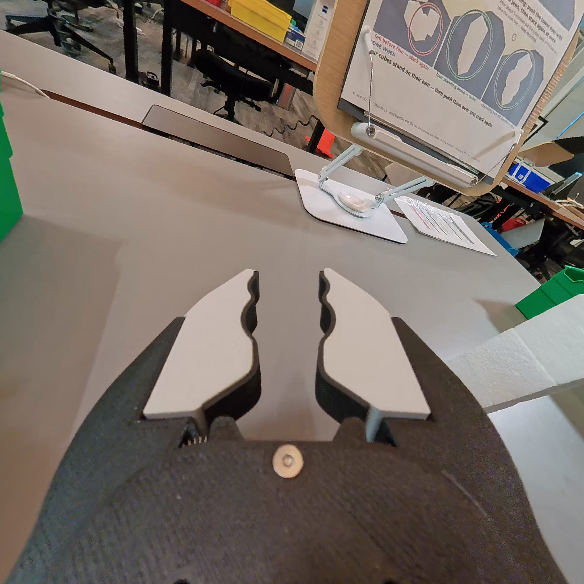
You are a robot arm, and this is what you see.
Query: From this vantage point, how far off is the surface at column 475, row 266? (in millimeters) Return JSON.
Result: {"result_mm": 555}
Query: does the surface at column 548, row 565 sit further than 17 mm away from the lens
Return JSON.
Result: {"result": true}
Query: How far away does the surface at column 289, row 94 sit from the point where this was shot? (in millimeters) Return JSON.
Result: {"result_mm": 3548}
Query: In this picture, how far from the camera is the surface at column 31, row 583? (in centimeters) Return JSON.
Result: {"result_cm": 3.9}
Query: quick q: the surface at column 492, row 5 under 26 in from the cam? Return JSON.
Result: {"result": true}
